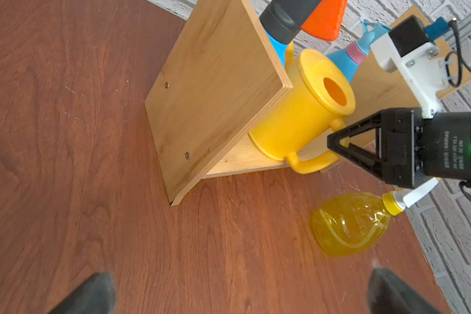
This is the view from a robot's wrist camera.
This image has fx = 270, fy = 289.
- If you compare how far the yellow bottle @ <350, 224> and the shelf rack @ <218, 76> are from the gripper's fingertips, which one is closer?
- The shelf rack.
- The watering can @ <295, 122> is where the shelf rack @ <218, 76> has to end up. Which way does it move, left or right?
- Right.
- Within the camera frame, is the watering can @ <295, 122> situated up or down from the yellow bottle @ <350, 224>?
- Up.
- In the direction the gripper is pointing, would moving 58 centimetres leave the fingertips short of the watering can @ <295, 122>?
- No.
